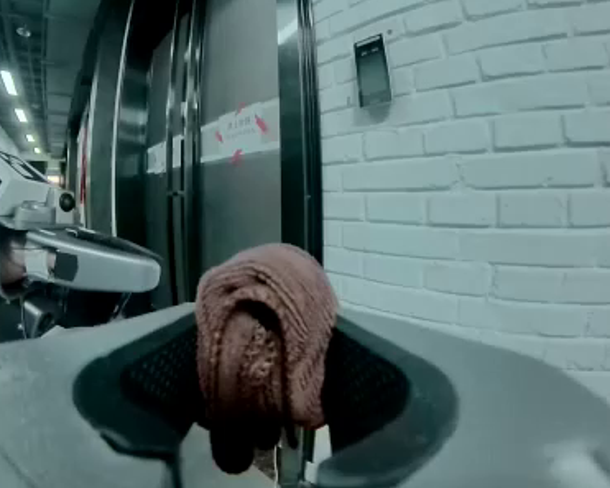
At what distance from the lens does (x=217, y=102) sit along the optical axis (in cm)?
105.0

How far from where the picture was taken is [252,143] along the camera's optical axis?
3.095 ft

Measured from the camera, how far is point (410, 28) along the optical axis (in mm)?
378

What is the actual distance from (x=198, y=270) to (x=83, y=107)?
15.800 ft

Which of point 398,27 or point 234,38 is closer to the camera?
point 398,27

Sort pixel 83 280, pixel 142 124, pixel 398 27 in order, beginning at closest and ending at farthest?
pixel 83 280 < pixel 398 27 < pixel 142 124

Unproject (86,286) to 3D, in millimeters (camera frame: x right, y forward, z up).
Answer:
(-144, 135, -38)

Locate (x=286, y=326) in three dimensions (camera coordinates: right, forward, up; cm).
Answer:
(-0.5, 7.2, -2.3)

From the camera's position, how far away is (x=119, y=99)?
1543 mm

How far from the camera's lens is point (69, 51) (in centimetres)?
168.3

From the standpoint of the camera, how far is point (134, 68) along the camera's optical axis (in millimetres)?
1520

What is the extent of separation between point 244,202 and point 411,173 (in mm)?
741

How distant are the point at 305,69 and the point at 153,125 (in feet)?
5.44

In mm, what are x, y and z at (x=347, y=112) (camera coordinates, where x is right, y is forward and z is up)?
(104, 508, 289)

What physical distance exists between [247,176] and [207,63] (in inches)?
29.56

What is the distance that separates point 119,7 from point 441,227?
3.09 m

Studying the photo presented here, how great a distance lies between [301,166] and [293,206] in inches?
3.85

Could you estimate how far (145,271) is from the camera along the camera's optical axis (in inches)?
6.22

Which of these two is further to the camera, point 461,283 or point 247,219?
point 247,219

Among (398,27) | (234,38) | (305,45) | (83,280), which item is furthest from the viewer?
(234,38)

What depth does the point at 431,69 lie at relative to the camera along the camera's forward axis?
0.39 meters

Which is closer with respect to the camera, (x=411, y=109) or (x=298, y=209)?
(x=411, y=109)

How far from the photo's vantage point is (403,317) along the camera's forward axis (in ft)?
1.75
